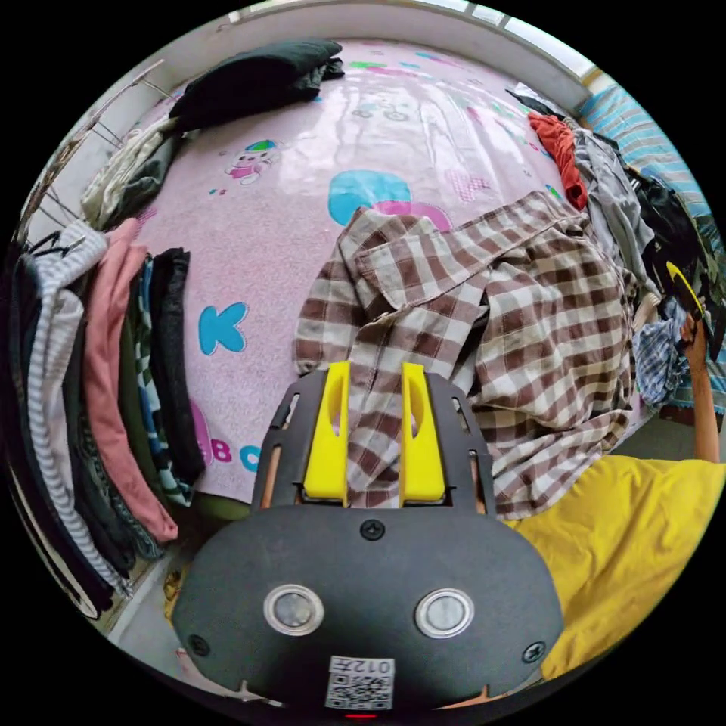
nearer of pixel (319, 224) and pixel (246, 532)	Pixel (246, 532)
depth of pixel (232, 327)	10 in
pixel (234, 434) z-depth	11 in
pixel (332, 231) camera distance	11 in
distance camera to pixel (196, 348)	10 in
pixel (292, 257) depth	11 in
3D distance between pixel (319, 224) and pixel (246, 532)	14 in
